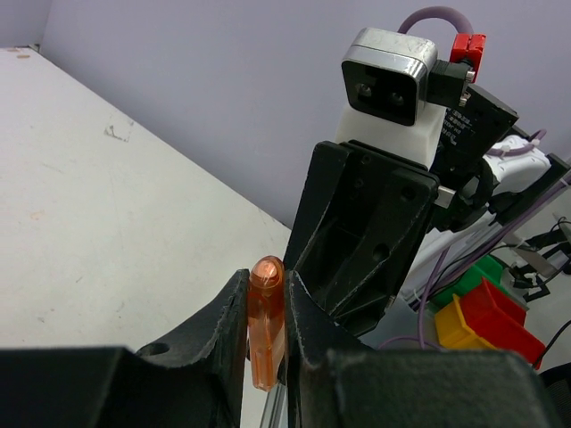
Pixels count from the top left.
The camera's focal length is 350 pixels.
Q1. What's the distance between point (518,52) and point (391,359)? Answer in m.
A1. 0.763 m

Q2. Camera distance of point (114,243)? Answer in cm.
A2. 47.7 cm

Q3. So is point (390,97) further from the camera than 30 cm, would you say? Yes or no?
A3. no

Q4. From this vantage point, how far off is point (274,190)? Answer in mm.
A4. 817 mm

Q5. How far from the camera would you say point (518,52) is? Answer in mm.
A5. 610 mm

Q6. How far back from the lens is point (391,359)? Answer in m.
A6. 0.033 m

